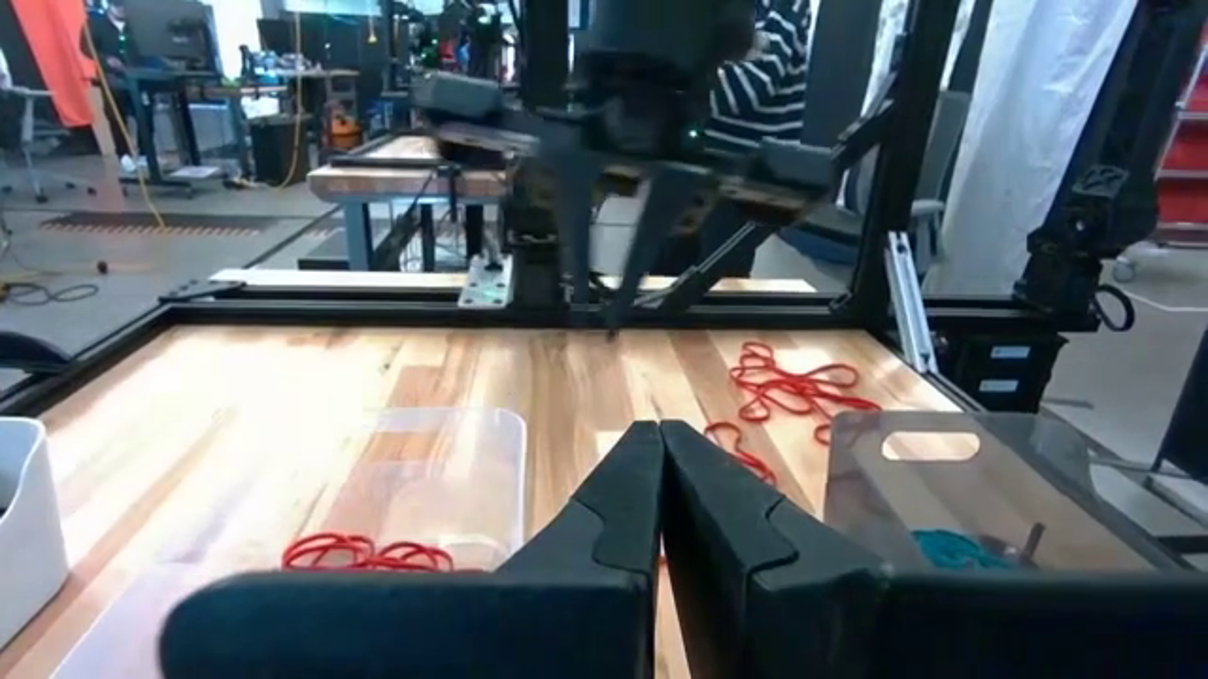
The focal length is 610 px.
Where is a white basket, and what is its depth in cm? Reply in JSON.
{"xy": [31, 529], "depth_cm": 27.8}
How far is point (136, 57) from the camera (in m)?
4.31
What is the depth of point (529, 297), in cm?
64.4
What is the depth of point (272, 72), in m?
4.54
